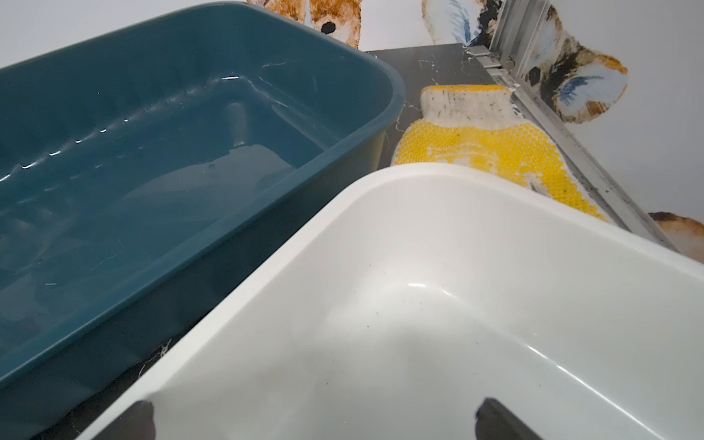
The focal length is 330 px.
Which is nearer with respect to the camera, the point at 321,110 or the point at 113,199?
the point at 113,199

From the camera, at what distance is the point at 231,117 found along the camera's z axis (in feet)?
0.968

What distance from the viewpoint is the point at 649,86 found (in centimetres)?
30.5

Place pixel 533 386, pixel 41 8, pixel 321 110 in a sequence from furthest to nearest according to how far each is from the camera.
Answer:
pixel 41 8
pixel 321 110
pixel 533 386

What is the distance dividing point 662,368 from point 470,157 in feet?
0.525

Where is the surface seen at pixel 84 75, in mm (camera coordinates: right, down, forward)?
(-221, -112, 249)

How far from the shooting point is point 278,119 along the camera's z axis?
291 millimetres

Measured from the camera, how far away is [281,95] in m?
0.309

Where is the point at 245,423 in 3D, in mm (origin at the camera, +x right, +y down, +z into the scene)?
(-46, 81, 133)

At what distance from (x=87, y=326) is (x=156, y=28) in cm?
27.1

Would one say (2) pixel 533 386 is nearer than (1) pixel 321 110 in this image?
Yes

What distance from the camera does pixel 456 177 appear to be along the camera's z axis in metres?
0.153

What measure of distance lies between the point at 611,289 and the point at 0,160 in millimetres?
394

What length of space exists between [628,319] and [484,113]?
0.653 ft

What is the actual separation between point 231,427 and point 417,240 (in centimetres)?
11.4

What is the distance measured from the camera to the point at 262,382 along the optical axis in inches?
5.23

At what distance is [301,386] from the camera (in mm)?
152

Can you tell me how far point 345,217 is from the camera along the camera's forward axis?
0.135 meters

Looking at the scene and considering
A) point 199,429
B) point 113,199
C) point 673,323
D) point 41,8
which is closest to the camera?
point 199,429

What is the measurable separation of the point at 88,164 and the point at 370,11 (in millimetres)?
343

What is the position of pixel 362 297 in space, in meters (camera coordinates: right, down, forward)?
(0.005, 0.039, 0.175)

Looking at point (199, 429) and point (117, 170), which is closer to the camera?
point (199, 429)

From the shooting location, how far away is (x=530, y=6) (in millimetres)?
406
